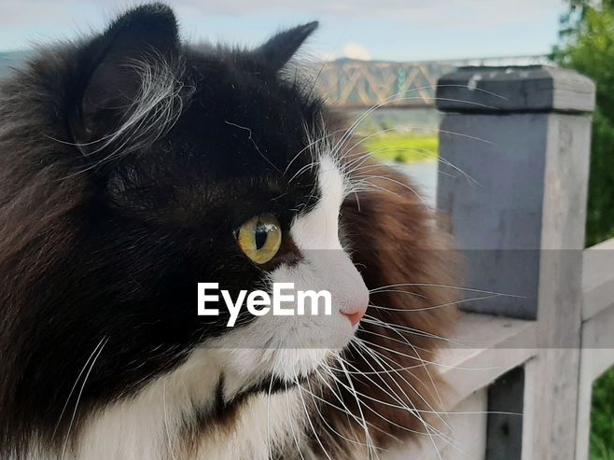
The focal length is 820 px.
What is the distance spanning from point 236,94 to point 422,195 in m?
0.30

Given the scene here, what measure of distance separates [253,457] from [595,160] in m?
5.31

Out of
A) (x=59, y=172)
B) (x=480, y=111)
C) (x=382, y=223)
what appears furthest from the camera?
(x=480, y=111)

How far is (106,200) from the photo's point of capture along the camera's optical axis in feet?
1.69

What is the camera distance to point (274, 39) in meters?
0.70

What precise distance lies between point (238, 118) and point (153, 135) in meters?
0.06

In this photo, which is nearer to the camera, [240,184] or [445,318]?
[240,184]

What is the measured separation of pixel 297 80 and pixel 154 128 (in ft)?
0.56

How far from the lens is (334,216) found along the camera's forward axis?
588mm

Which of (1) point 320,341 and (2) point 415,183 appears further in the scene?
(2) point 415,183

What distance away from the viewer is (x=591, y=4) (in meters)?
7.12

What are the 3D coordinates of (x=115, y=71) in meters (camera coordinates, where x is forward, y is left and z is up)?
(0.51, 0.11, 0.09)

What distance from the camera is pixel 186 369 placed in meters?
0.52

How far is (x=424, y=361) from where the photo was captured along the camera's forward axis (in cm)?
67

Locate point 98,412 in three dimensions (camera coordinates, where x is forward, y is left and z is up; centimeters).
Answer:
(51, 13, -11)

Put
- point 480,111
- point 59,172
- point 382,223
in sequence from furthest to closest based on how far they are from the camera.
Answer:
point 480,111
point 382,223
point 59,172

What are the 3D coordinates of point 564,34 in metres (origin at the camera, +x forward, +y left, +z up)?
(6.82, -2.12, 1.61)

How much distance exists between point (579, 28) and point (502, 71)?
6.46 meters

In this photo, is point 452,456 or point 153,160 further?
point 452,456

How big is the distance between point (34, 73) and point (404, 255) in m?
0.34

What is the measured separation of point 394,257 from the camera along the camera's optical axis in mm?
706

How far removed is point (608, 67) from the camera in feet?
18.1

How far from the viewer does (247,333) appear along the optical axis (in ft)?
1.69
